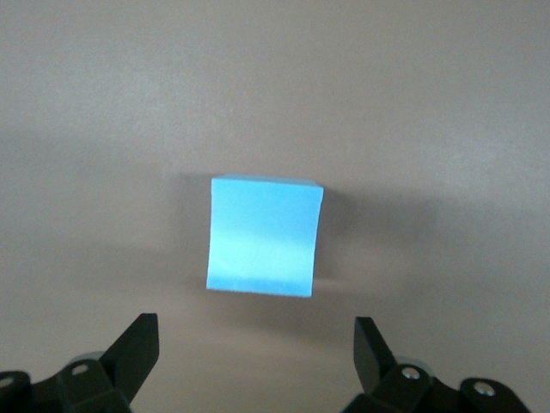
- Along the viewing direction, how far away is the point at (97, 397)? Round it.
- 0.09 m.
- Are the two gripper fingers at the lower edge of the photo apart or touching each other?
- Apart
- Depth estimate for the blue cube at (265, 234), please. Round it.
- 0.18 m.
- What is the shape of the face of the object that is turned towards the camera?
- Roughly square
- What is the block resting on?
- The block is resting on a plain, greyish surface.
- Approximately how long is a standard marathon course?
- A standard marathon course is approximately 42.2 kilometres long.
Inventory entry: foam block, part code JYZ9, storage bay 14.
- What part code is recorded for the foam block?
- JYZ9
